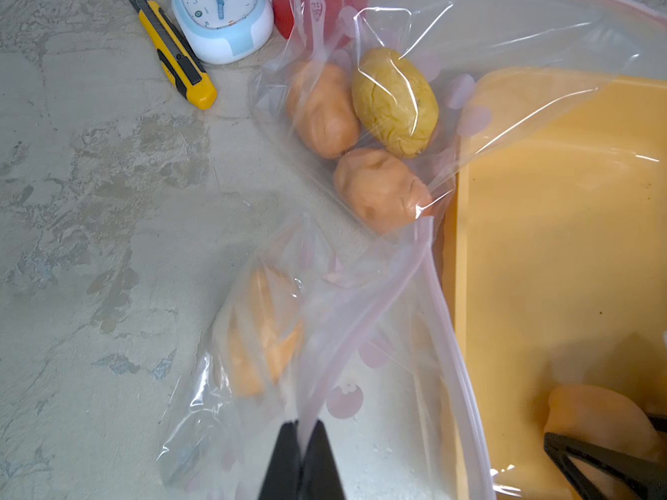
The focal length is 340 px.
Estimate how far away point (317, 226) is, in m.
0.326
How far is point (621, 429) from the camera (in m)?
0.235
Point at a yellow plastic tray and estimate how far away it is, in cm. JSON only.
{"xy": [620, 228], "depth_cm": 32.4}
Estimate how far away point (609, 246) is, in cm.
32.0
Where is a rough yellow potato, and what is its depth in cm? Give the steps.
Pixel: (395, 103)
Edge pixels: (359, 65), (430, 138)
Span in the image = sqrt((430 - 359)^2 + (138 - 65)^2) = 102 px
True span: about 8.1 cm
Depth = focal length * true span / span in the image = 340 * 8.1 / 102 = 27.0 cm
